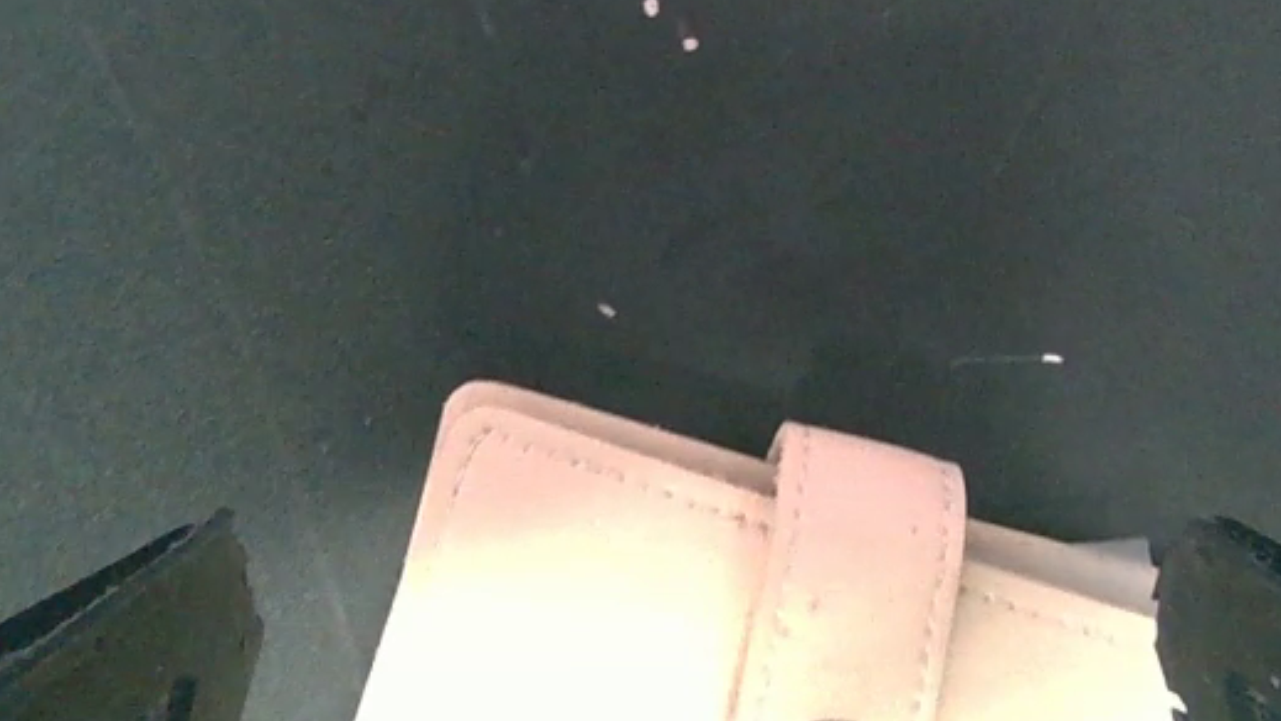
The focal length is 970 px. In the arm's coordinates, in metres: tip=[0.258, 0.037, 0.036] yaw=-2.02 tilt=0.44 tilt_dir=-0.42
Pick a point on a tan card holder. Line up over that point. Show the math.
Tan card holder: at (615, 658)
Spot straight below the gripper: (708, 526)
Gap right in the image ≈ -0.011 m
Gap up in the image ≈ -0.015 m
Image right, in the arm's axes = (cos(yaw), sin(yaw)) = (cos(-2.02), sin(-2.02)) = (-0.434, -0.901)
Image up, in the arm's axes = (-sin(yaw), cos(yaw)) = (0.901, -0.434)
Move = gap right · image right + gap up · image up = -0.011 · (-0.434, -0.901) + (-0.015) · (0.901, -0.434) = (-0.009, 0.016) m
New position = tip + move = (0.258, 0.037) + (-0.009, 0.016) = (0.249, 0.053) m
Length of the move = √((-0.009)² + 0.016²) = 0.018 m
Lined up to begin with (within 0.02 m)? 0.018 < 0.02, so yes
